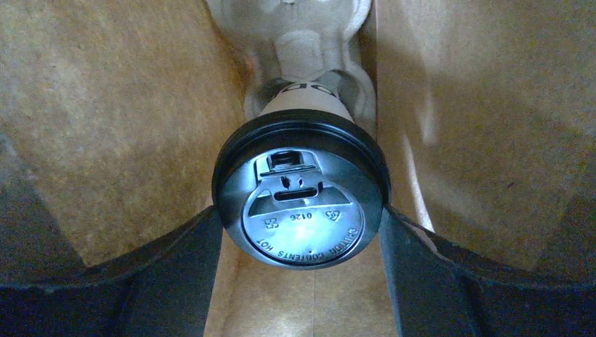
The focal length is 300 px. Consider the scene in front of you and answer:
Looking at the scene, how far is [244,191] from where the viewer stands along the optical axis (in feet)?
0.42

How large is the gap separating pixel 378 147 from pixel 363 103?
106mm

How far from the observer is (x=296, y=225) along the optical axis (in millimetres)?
135

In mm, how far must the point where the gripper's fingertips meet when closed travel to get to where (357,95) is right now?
123

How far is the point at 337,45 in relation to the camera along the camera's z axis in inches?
8.57

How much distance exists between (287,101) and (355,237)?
0.307ft

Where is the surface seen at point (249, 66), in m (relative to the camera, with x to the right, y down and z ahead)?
(-0.041, -0.079, 0.231)

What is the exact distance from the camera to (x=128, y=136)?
12.6 cm

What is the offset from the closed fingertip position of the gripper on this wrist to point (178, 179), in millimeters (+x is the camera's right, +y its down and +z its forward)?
(-63, -13, 9)

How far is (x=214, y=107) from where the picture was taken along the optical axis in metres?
0.20

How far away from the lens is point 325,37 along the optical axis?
0.21 m

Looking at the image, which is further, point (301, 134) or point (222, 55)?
point (222, 55)

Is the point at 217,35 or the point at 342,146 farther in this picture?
the point at 217,35

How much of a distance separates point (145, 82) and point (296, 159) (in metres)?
0.08

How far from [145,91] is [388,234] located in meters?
0.12

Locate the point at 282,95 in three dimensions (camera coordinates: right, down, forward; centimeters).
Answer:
(-1.2, -4.4, 18.0)

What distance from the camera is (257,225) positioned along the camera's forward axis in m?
0.11

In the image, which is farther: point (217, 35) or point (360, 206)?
point (217, 35)

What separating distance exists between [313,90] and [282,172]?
83 millimetres

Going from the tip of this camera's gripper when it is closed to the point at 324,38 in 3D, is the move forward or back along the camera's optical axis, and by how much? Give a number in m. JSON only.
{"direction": "forward", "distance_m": 0.066}

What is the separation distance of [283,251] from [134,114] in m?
0.09

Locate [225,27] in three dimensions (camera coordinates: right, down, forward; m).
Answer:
(-0.054, -0.099, 0.210)

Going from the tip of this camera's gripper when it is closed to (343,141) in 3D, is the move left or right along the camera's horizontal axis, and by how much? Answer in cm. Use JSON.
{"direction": "right", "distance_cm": 1.9}

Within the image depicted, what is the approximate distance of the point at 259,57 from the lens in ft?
0.74

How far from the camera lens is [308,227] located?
13.6 centimetres
